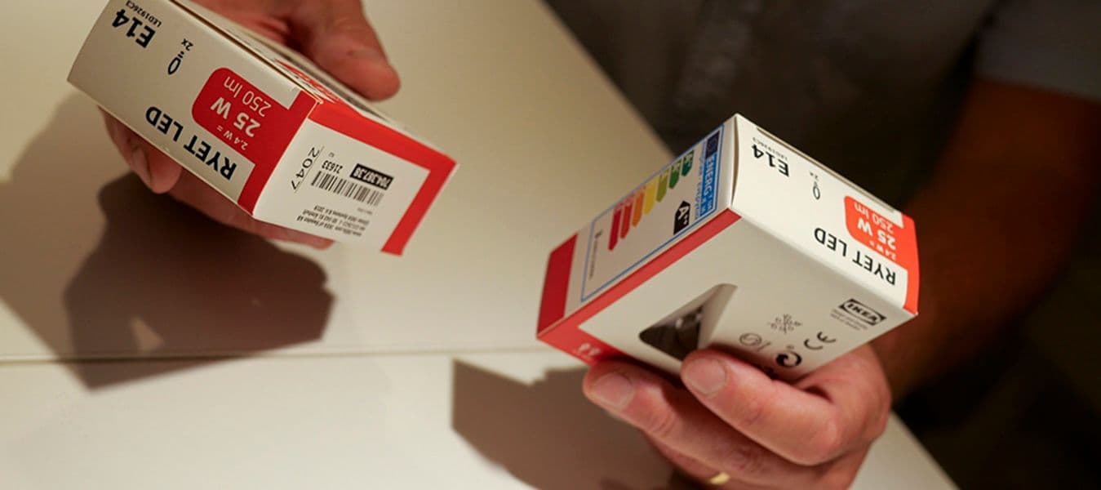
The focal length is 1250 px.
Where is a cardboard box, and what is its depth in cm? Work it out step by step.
Location: (732, 261)
Opposite edges: (544, 284), (914, 245)
Size in the image = √((914 - 544)² + (284 - 245)²) = 372 px
True size ≈ 10.5 cm
Depth = focal length × true size / size in the image = 1250 × 10.5 / 372 = 35.3 cm
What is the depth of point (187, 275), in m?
0.406
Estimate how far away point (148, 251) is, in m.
0.407
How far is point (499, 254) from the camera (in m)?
0.484
